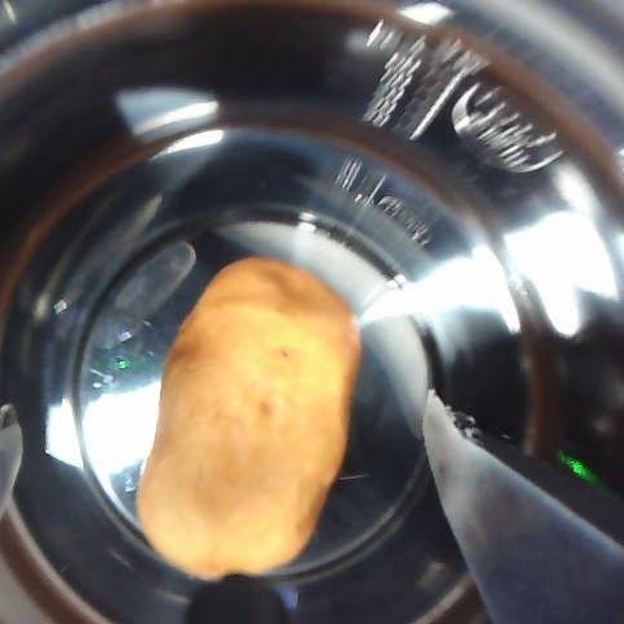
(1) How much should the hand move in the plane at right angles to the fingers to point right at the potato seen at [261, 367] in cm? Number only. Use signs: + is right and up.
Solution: +1, +0
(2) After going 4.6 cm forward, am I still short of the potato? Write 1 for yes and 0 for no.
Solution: 0
